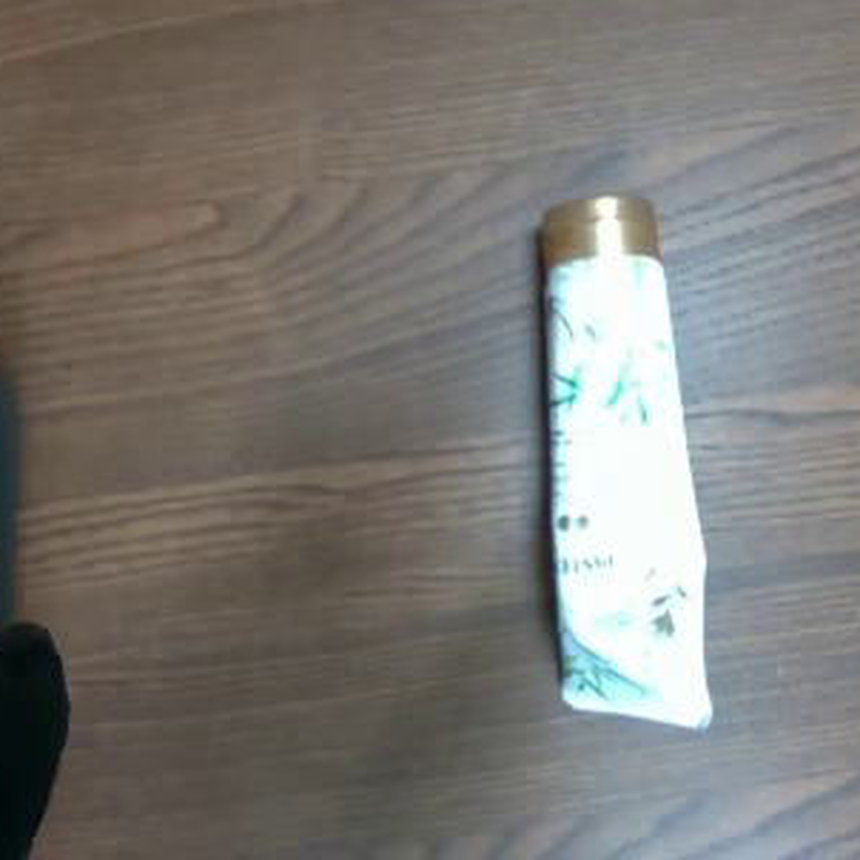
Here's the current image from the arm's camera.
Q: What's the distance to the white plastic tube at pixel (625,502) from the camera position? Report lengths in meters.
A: 0.355 meters
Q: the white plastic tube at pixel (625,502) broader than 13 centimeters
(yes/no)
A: No
